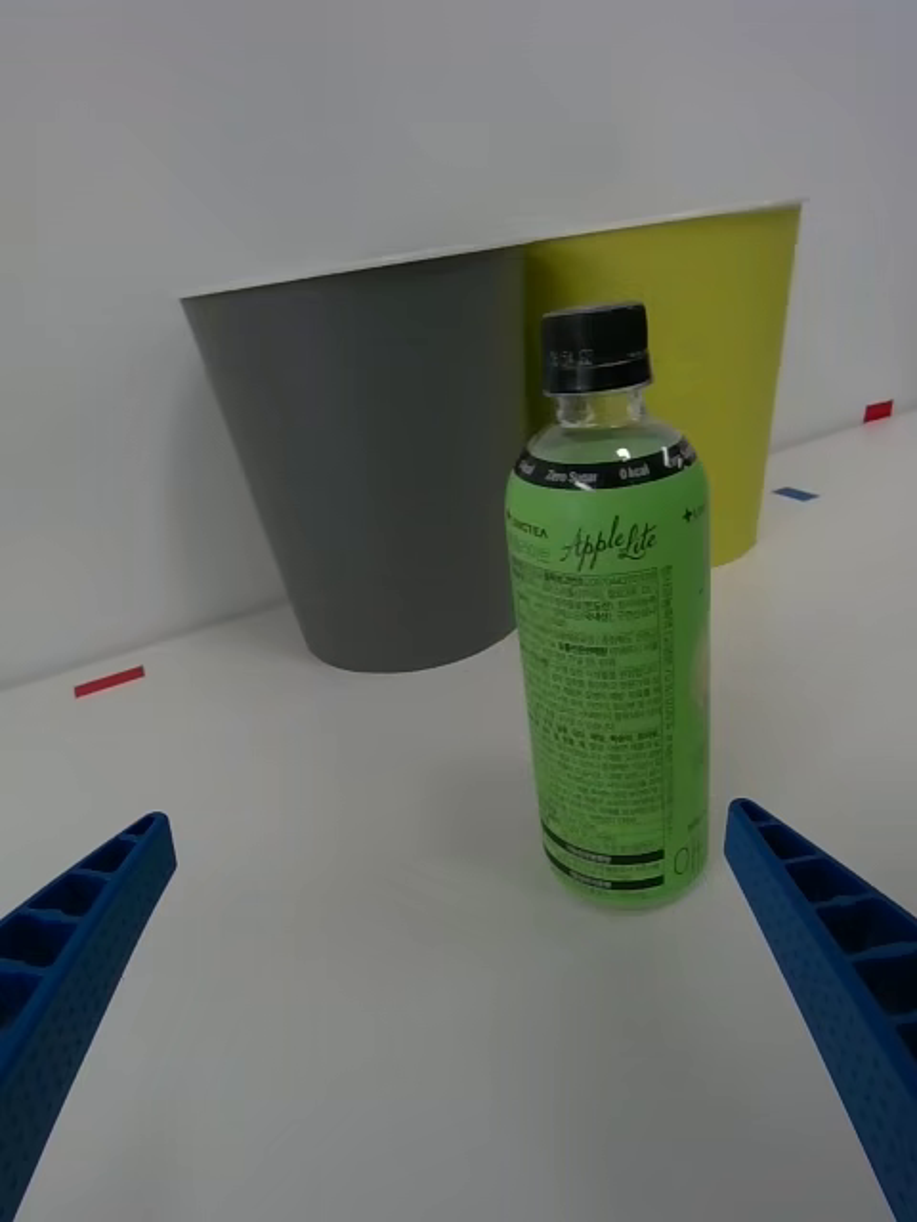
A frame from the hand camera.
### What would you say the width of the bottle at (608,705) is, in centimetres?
The bottle at (608,705): about 6.1 centimetres.

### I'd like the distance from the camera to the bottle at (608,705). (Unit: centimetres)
That's 23.4 centimetres.

